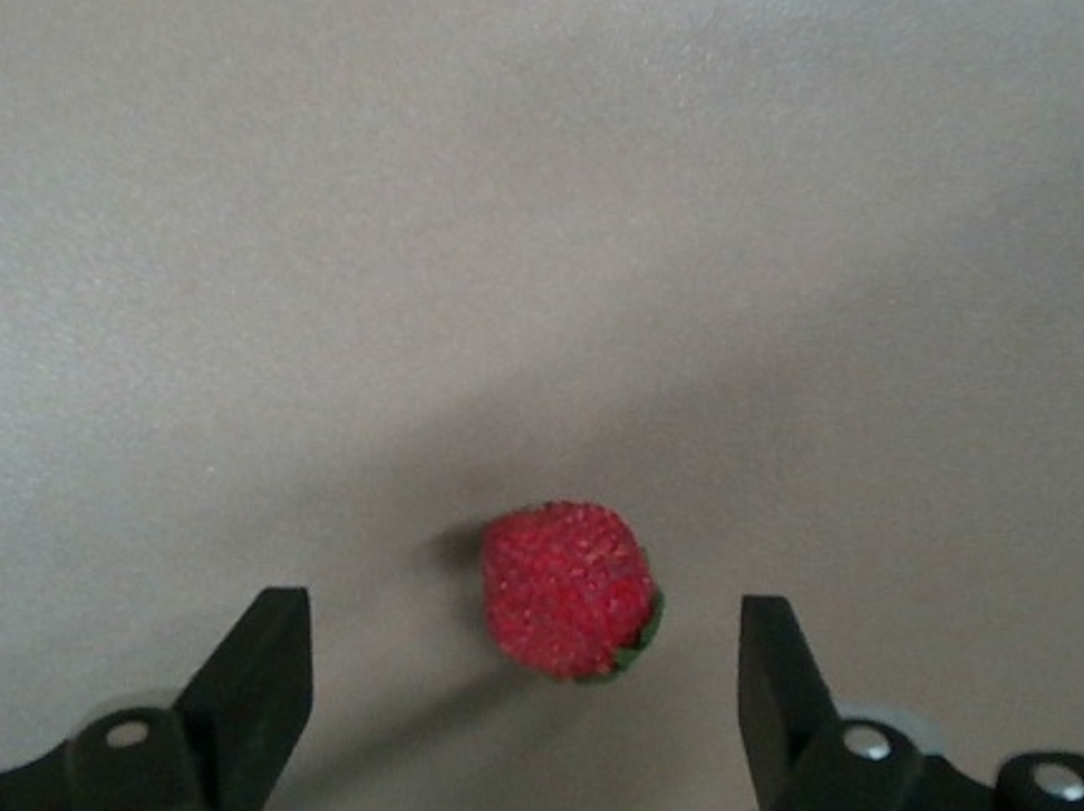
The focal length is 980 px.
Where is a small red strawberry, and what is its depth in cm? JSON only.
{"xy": [573, 598], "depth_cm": 17.1}
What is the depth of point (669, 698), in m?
0.196
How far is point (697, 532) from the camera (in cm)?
19.4
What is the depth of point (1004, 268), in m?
0.196
